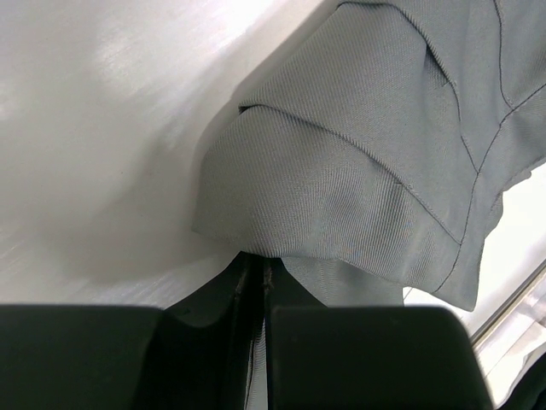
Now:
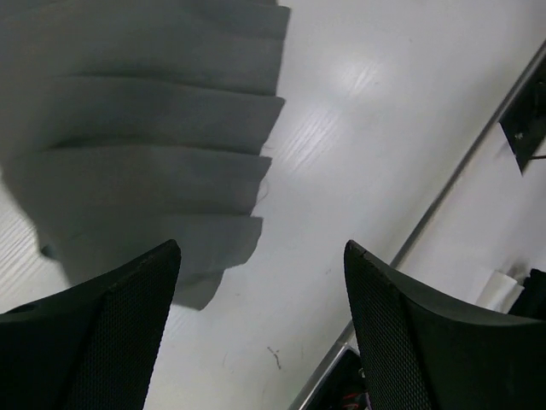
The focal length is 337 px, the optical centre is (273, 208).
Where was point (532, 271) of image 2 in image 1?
out of view
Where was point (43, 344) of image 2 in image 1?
on the gripper
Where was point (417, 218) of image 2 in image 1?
[532, 271]
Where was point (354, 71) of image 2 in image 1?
out of view
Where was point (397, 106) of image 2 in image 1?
out of view
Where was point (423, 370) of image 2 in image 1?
on the gripper
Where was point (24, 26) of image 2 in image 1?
out of view
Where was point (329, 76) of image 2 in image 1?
out of view
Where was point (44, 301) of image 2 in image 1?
on the gripper
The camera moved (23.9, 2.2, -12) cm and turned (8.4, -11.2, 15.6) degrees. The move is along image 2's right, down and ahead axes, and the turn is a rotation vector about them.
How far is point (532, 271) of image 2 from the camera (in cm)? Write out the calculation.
In image 1: out of view, so can't triangulate
Depth: about 60.8 cm
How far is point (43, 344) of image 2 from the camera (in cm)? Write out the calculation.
In image 1: it moves with the camera, so can't triangulate
Depth: about 6.2 cm
